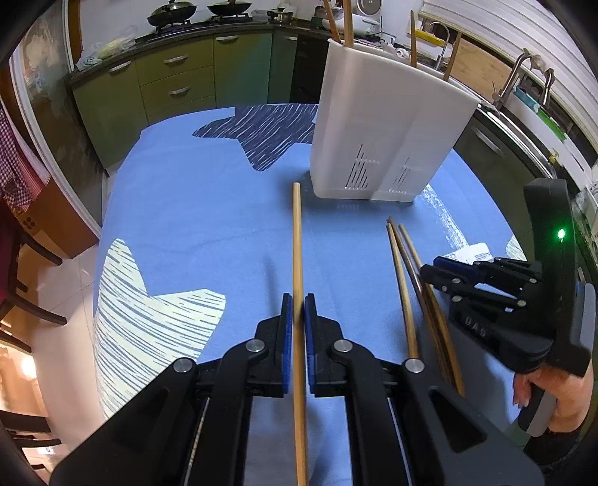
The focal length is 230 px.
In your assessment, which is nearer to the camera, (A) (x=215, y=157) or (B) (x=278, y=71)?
(A) (x=215, y=157)

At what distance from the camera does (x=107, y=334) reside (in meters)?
0.141

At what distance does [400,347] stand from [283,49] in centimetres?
156.5

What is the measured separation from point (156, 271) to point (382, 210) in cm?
24.4

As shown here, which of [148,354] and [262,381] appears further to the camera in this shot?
[148,354]

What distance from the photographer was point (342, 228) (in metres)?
0.228

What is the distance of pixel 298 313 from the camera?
11.7cm

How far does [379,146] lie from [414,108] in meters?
0.049

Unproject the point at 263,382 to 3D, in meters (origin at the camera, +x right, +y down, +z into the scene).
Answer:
(-0.011, 0.045, 0.065)

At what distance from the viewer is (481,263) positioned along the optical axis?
0.542 feet

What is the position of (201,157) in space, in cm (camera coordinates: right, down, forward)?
(-12.3, -11.4, 26.5)

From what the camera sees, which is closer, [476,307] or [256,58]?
[476,307]

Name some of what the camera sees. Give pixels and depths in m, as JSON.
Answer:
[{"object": "single wooden chopstick", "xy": [297, 262], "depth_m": 0.141}, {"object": "blue tablecloth", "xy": [206, 224], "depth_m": 0.212}]

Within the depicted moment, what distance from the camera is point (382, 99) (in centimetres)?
13.9

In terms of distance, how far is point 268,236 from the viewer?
0.213 m

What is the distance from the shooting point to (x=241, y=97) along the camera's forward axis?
4.422 ft

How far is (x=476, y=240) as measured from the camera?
0.249m

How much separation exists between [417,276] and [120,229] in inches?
12.51
